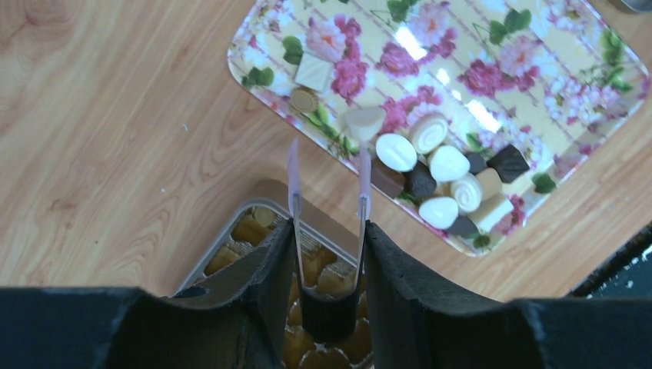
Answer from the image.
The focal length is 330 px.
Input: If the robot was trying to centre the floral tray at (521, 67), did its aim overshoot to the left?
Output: yes
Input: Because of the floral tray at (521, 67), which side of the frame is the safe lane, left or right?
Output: left
